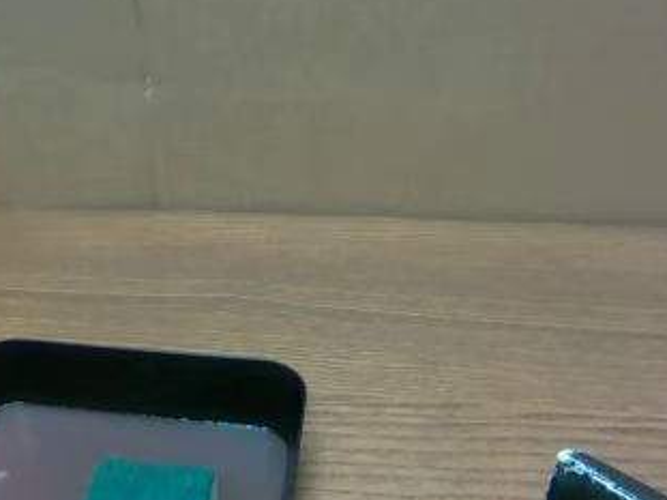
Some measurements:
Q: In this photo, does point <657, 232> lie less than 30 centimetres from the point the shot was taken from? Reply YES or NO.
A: NO
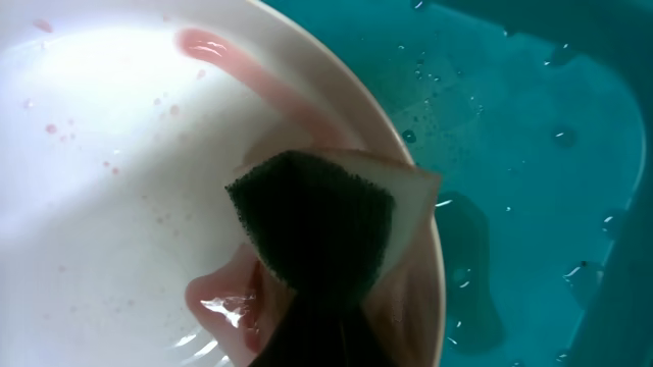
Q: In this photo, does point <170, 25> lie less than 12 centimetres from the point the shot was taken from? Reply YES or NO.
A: YES
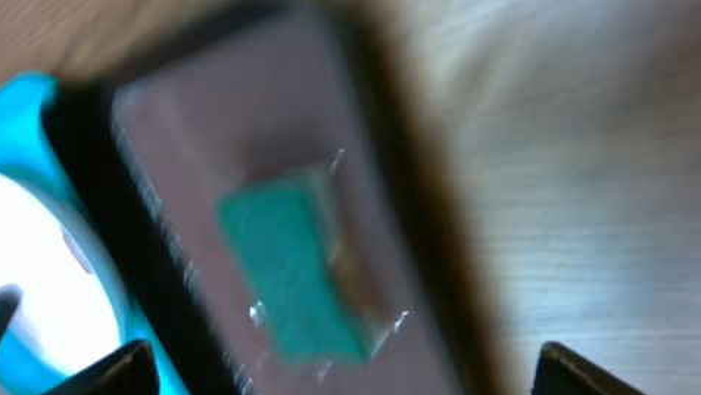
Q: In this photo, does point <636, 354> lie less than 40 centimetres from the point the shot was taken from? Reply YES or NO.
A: YES
